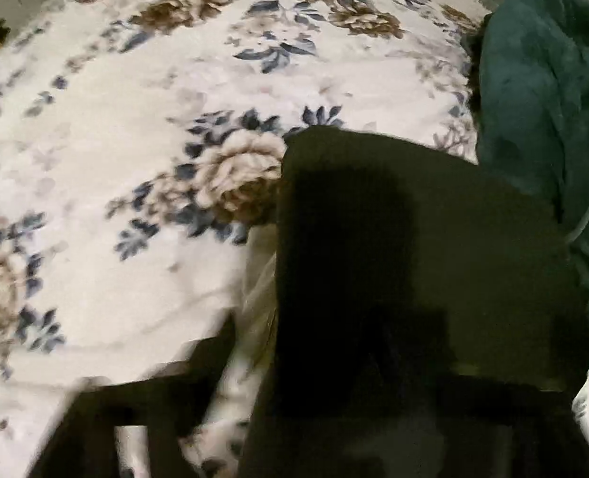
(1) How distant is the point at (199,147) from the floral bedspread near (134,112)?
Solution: roughly 9.7 cm
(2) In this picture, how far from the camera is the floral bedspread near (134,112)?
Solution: Depth: 25.6 cm.
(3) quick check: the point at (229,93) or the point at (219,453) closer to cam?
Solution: Pretty sure it's the point at (219,453).
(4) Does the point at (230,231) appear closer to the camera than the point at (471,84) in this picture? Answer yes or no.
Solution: Yes.
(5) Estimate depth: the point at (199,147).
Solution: Around 25.6 cm.
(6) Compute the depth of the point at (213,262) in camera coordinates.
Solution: The depth is 23.0 cm.
